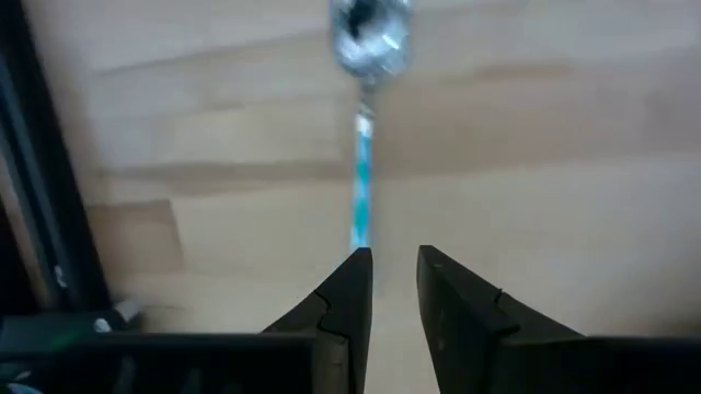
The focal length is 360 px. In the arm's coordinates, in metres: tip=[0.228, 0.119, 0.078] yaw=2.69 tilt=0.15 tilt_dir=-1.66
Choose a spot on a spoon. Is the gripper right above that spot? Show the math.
Spoon: at (359, 164)
Going straight down, the gripper lands at: (380, 199)
Error right in the image ≈ -0.013 m
Error up in the image ≈ 0.019 m
Image right, in the arm's axes = (cos(yaw), sin(yaw)) = (cos(2.69), sin(2.69)) = (-0.900, 0.436)
Image up, in the arm's axes = (-sin(yaw), cos(yaw)) = (-0.436, -0.900)
Move = error right · image right + error up · image up = -0.013 · (-0.900, 0.436) + 0.019 · (-0.436, -0.900) = (0.003, -0.023) m
New position = tip + move = (0.228, 0.119) + (0.003, -0.023) = (0.231, 0.096) m
Length of the move = √(0.003² + (-0.023)²) = 0.023 m
Lined up (within 0.02 m)? 0.023 ≥ 0.02, so no
